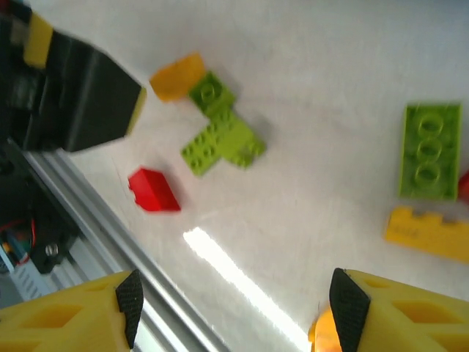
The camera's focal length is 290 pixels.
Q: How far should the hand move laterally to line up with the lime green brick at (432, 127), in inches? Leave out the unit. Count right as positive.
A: +5.1
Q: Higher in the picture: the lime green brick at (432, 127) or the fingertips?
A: the lime green brick at (432, 127)
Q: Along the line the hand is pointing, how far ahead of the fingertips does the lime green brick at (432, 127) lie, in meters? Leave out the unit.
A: 0.115
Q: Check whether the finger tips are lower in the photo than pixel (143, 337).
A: no
